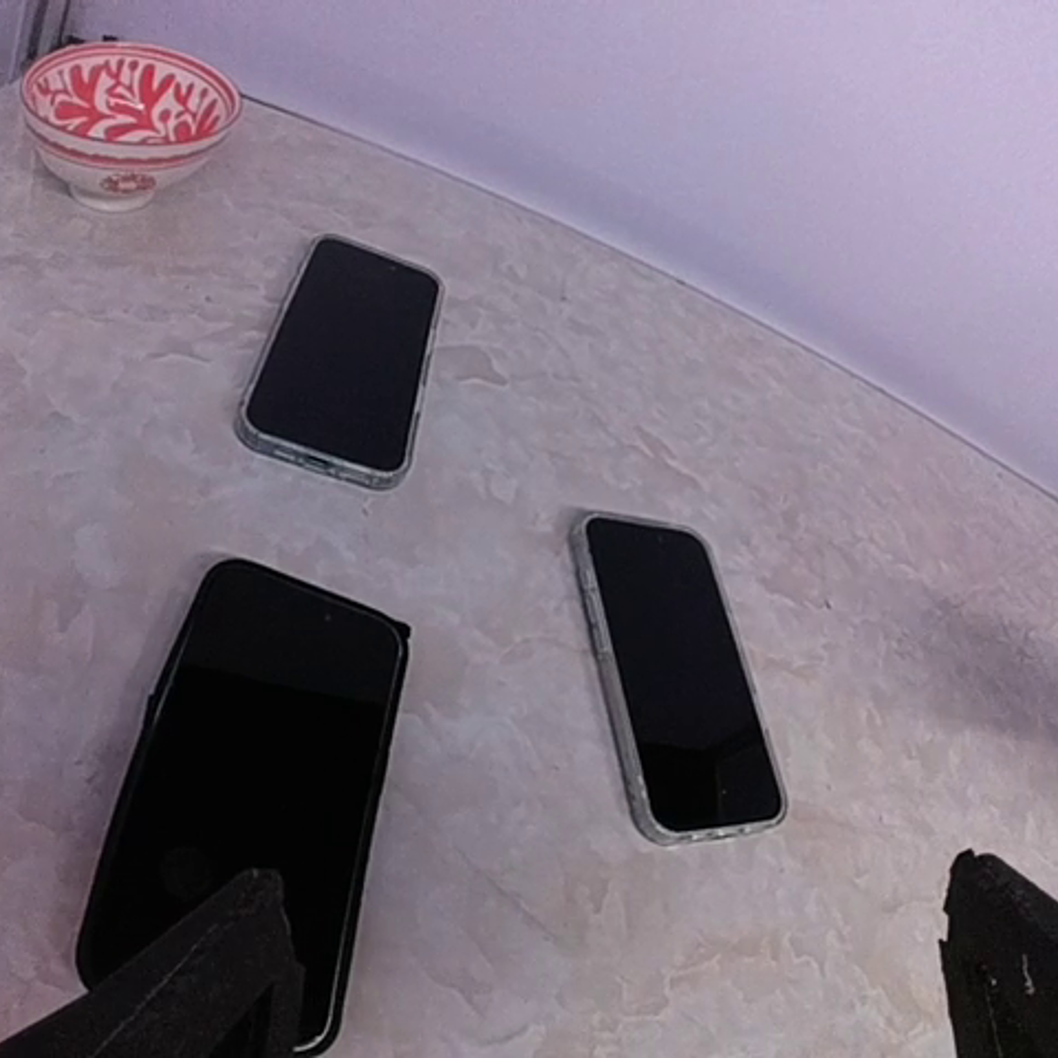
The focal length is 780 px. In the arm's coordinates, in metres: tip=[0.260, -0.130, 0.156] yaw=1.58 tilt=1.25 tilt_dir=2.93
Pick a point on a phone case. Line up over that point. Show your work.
Phone case: at (613, 693)
Spot straight below the gripper: (350, 1000)
Error right in the image ≈ 0.091 m
Error up in the image ≈ 0.132 m
Image right, in the arm's axes = (cos(yaw), sin(yaw)) = (cos(1.58), sin(1.58)) = (-0.009, 1.000)
Image up, in the arm's axes = (-sin(yaw), cos(yaw)) = (-1.000, -0.009)
Move = error right × image right + error up × image up = 0.091 × (-0.009, 1.000) + 0.132 × (-1.000, -0.009) = (-0.133, 0.090) m
Target = tip + move = (0.260, -0.130) + (-0.133, 0.090) = (0.127, -0.040) m
Length of the move = √((-0.133)² + 0.090²) = 0.161 m
Lined up to begin with (within 0.02 m)? 0.161 ≥ 0.02, so no
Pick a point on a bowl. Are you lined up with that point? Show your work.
Bowl: at (124, 115)
Spot straight below the gripper: (350, 1000)
Error right in the image ≈ -0.226 m
Error up in the image ≈ 0.359 m
Image right, in the arm's axes = (cos(yaw), sin(yaw)) = (cos(1.58), sin(1.58)) = (-0.009, 1.000)
Image up, in the arm's axes = (-sin(yaw), cos(yaw)) = (-1.000, -0.009)
Move = error right × image right + error up × image up = -0.226 × (-0.009, 1.000) + 0.359 × (-1.000, -0.009) = (-0.357, -0.229) m
Target = tip + move = (0.260, -0.130) + (-0.357, -0.229) = (-0.097, -0.359) m
Length of the move = √((-0.357)² + (-0.229)²) = 0.424 m
Lined up (within 0.02 m)? 0.424 ≥ 0.02, so no
